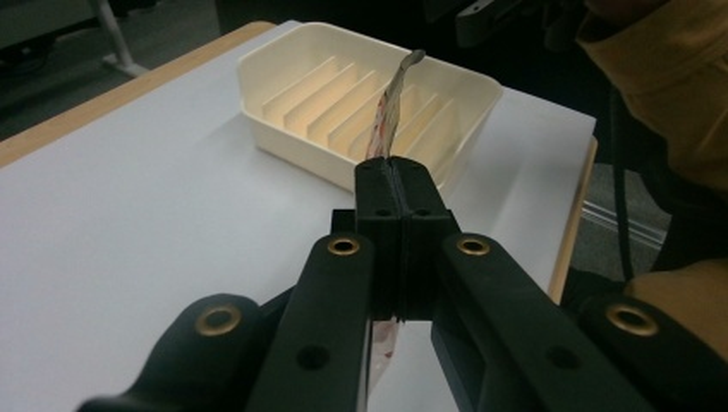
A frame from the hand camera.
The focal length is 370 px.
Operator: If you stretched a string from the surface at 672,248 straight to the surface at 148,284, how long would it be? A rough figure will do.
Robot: ~54 cm
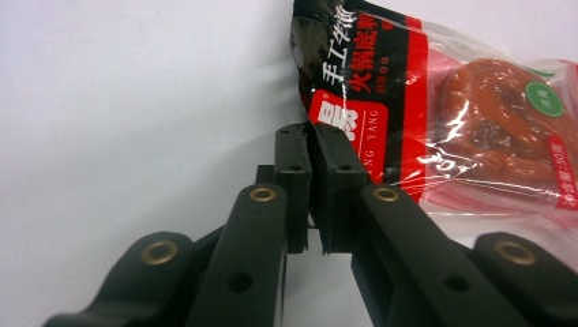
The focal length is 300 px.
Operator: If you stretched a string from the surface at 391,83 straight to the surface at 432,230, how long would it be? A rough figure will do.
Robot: ~7 cm
